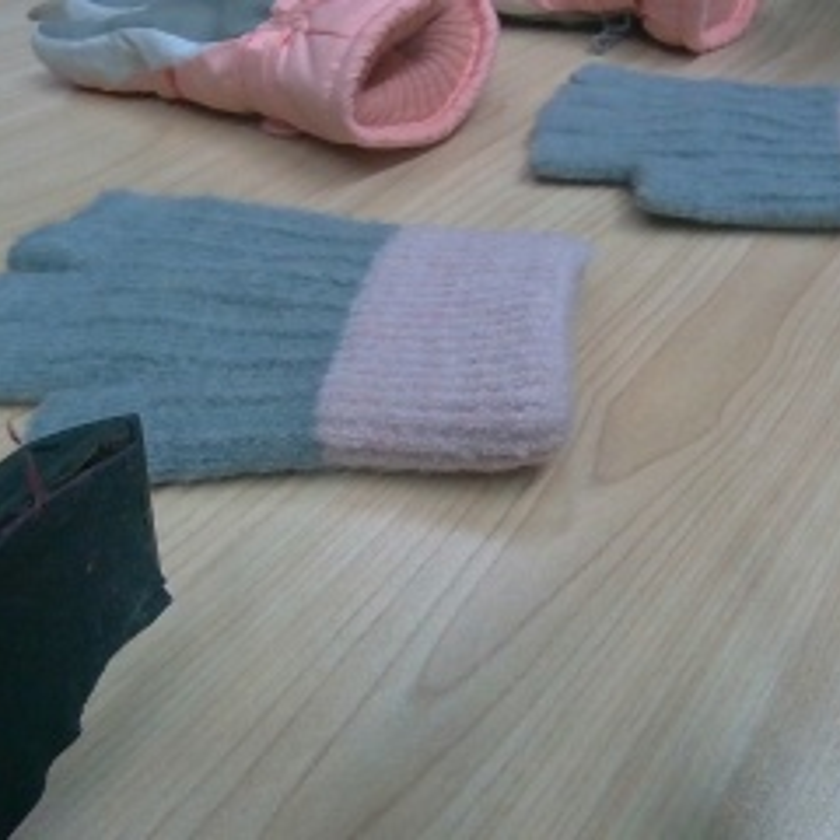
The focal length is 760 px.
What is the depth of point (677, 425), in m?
0.173
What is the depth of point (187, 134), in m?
0.286
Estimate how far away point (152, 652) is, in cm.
13.4
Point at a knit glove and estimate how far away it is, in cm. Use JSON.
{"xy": [313, 341], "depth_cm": 17.9}
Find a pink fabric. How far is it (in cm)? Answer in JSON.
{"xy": [446, 386], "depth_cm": 16.2}
